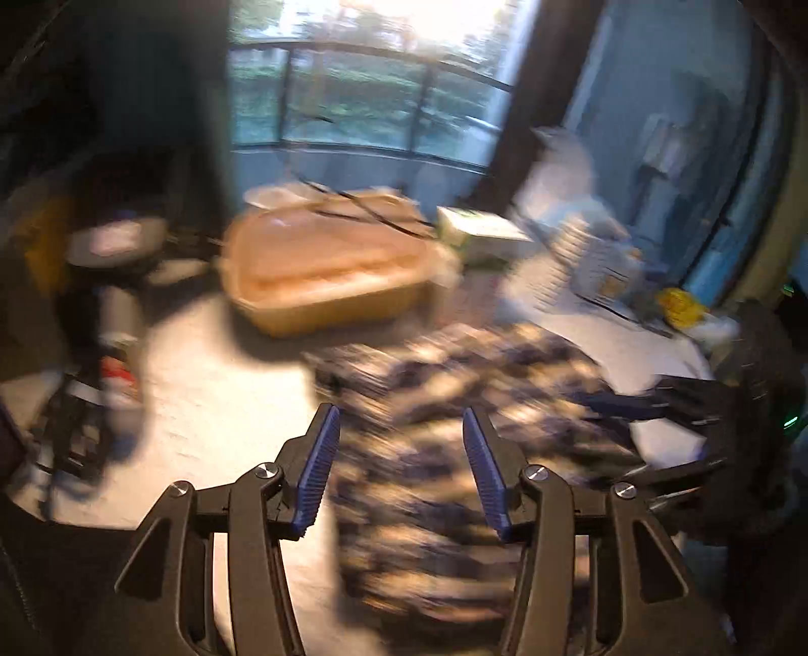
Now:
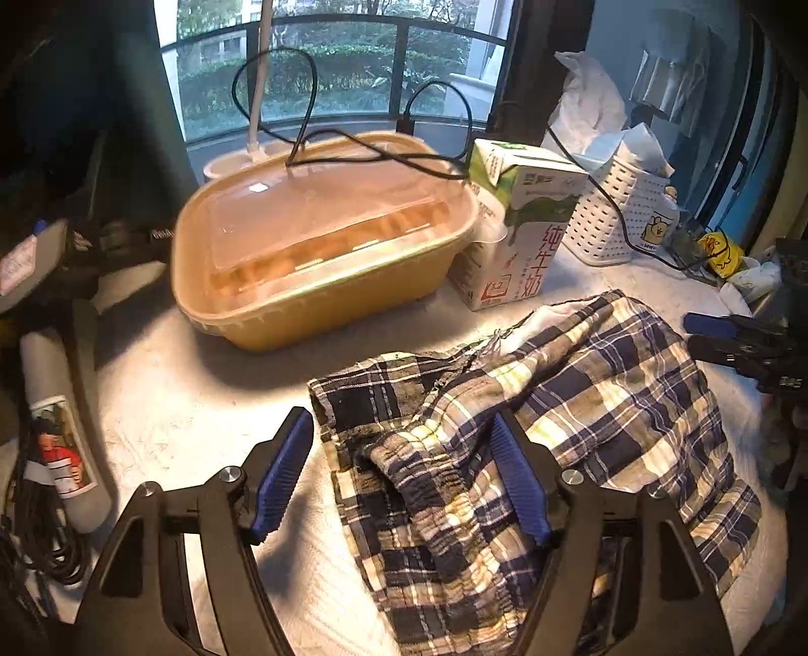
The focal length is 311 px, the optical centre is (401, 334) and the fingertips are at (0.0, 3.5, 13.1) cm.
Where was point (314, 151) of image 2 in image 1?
[334, 203]
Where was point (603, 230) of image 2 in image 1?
[556, 283]
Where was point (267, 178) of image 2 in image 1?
[299, 219]
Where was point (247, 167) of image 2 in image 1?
[284, 206]
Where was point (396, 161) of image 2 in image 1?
[385, 223]
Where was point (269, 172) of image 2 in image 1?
[299, 213]
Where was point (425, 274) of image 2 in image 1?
[398, 302]
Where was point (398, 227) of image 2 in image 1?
[383, 268]
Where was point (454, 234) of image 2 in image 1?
[419, 278]
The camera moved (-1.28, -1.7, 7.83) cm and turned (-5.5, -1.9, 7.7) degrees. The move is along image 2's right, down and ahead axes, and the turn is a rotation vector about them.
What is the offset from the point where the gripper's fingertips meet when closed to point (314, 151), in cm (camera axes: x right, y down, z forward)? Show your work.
In image 1: (334, 203)
Lens distortion: too large to triangulate
Estimated depth ~ 16.4 cm
Right of the camera ~ -5.4 cm
Down from the camera ~ -11.4 cm
From the fingertips = (right, down, depth) - fingertips = (-5.4, -11.4, 16.4) - (0.0, 3.5, 13.1) = (-5.4, -14.9, 3.3) cm
Between the fingers? no
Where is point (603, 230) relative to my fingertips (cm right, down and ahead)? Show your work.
In image 1: (556, 283)
Lens distortion: too large to triangulate
Estimated depth ~ 23.8 cm
Right of the camera ~ 19.3 cm
Down from the camera ~ -9.9 cm
From the fingertips = (right, down, depth) - fingertips = (19.3, -9.9, 23.8) - (0.0, 3.5, 13.1) = (19.3, -13.4, 10.7) cm
Between the fingers? no
